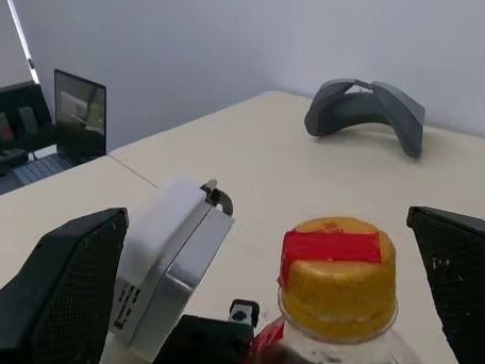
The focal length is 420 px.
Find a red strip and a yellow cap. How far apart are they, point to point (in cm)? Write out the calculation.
Red strip: pixel (320, 245), depth: about 9.8 cm
Yellow cap: pixel (341, 300), depth: about 9.1 cm
Difference in the image plane: about 1.1 cm
Depth difference = 9.8 - 9.1 = 0.7 cm
Straight-line distance = sqrt(difference in the image plane^2 + depth difference^2) = sqrt(1.1^2 + 0.7^2) = 1.3 cm
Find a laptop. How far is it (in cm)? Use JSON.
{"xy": [79, 96], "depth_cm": 90.0}
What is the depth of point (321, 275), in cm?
9.1
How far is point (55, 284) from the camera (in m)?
0.063
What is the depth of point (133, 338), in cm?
11.1
